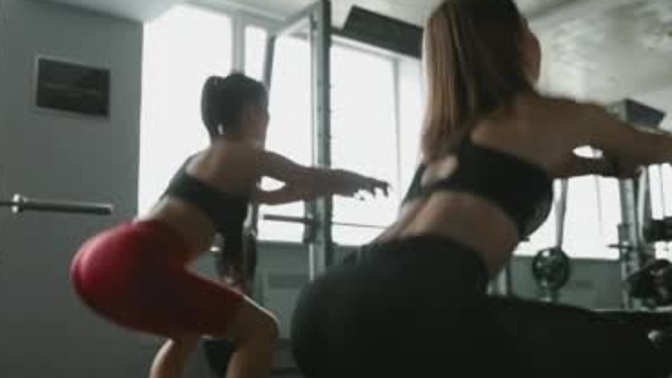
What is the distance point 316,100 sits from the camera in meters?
3.68

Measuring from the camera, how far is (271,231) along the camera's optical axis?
478 cm

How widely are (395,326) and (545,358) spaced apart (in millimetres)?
188

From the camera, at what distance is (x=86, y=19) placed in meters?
4.14

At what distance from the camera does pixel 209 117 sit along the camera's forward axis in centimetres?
185

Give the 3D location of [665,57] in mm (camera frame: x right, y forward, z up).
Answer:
(2827, 5955, 1133)

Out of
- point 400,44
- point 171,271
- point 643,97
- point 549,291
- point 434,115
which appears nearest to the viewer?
point 434,115

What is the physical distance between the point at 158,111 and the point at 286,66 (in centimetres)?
101

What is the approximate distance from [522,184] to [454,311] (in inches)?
8.5

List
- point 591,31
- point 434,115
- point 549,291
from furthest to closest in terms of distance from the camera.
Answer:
point 591,31 → point 549,291 → point 434,115

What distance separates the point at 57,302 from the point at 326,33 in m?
1.95

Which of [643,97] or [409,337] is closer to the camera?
[409,337]

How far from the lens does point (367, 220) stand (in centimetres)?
501

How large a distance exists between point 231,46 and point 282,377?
2255 mm

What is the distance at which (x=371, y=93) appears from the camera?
5.91m

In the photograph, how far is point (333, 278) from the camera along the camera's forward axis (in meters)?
0.93

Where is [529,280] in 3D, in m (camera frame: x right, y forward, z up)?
(1.81, 6.55, -0.86)

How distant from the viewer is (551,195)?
1017mm

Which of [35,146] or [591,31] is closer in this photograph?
[35,146]

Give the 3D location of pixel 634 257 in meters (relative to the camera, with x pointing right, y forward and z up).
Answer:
(2.06, 4.76, -0.47)

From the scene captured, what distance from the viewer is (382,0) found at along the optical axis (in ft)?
16.5

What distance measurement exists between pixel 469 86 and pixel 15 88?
3401 millimetres

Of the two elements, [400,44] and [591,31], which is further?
[591,31]
